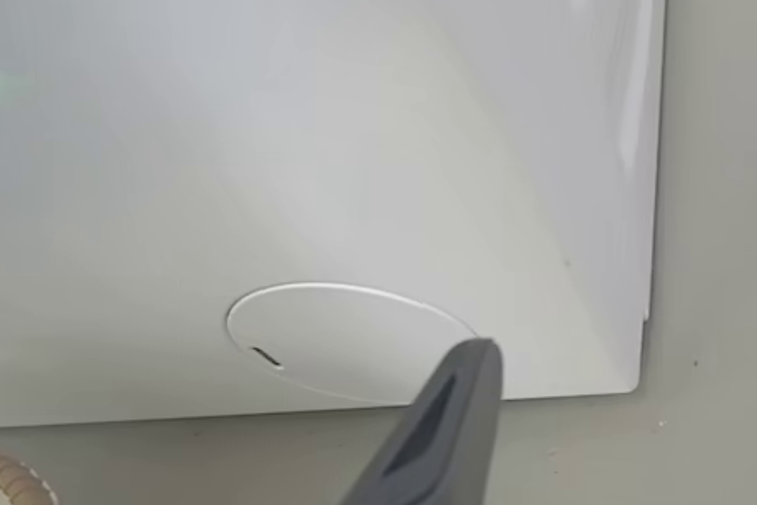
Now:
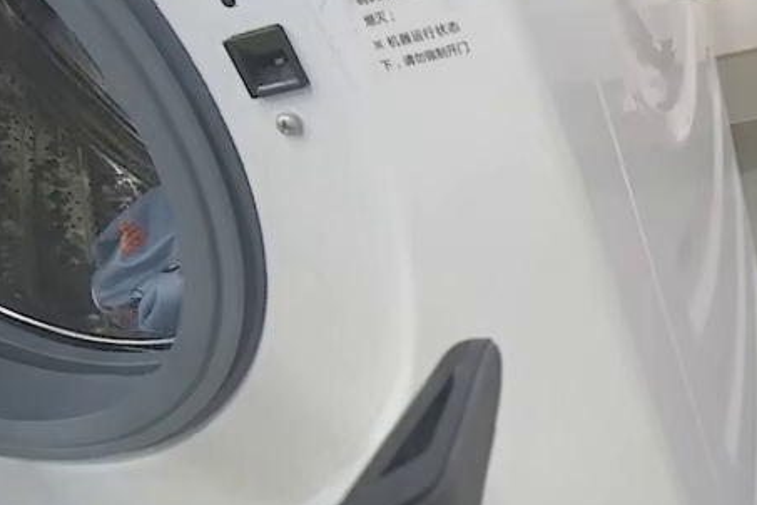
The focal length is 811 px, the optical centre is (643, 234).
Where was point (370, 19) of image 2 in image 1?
out of view
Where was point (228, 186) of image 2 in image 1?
out of view
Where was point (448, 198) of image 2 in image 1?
out of view
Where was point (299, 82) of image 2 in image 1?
out of view
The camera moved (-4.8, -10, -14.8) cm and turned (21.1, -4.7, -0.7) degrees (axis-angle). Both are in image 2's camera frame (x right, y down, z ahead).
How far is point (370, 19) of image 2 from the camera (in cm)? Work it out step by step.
In image 1: out of view, so can't triangulate
Depth ≈ 23.5 cm
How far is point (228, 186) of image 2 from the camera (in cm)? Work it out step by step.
In image 1: out of view, so can't triangulate
Depth ≈ 29.8 cm
